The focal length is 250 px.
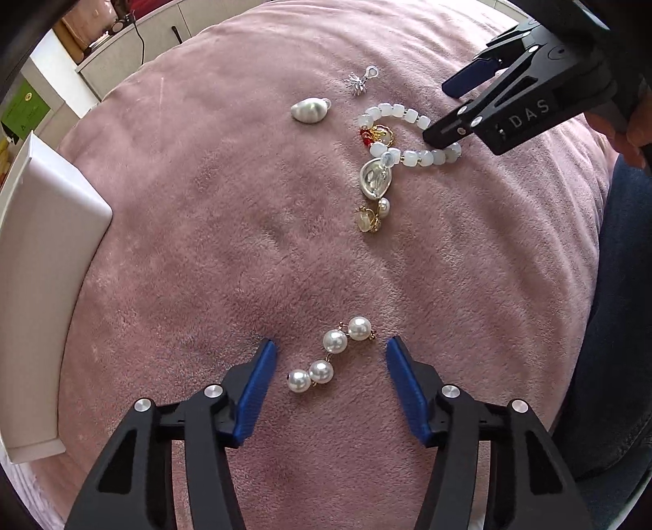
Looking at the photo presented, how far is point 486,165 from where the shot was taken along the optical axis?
128 mm

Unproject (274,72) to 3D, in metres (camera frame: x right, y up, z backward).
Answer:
(-0.047, 0.179, -0.155)

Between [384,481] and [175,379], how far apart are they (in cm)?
12.2

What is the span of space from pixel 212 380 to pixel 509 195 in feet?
0.671

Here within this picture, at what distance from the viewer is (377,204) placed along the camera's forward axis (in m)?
0.131

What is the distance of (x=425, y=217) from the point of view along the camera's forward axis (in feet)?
0.414

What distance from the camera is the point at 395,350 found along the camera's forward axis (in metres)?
0.102

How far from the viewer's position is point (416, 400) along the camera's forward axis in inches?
2.97

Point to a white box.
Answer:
(41, 261)

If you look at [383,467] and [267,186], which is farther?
[267,186]

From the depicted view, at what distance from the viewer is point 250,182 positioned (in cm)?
13.3

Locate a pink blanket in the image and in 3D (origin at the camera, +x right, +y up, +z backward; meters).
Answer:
(228,245), at (-0.053, 0.019, -0.126)

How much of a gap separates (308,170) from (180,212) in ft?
0.270

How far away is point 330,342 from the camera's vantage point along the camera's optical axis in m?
0.115

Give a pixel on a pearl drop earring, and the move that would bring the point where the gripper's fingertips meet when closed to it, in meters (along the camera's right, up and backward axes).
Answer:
[331,350], offset (0.002, 0.003, 0.016)

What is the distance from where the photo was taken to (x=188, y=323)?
11.7cm

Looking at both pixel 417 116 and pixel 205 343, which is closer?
pixel 205 343

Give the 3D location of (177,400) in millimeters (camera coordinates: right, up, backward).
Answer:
(-83, -65, -108)

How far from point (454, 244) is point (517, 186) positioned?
0.073m

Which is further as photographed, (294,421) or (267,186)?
(267,186)
